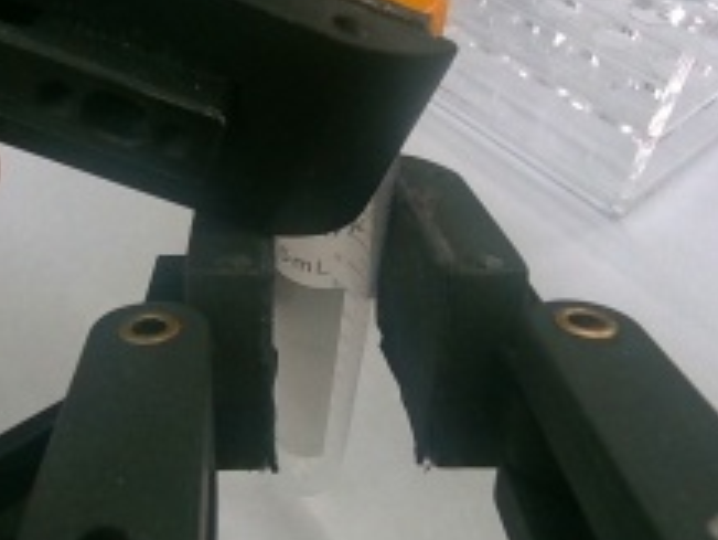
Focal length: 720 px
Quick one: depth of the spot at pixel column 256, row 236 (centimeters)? about 8.5cm
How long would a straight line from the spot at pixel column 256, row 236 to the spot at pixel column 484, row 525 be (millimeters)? about 116mm
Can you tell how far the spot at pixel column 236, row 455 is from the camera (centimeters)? about 8.3cm
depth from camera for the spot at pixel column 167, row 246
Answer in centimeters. about 21.8cm
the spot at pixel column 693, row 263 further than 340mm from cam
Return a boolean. false
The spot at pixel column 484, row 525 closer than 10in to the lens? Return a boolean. true
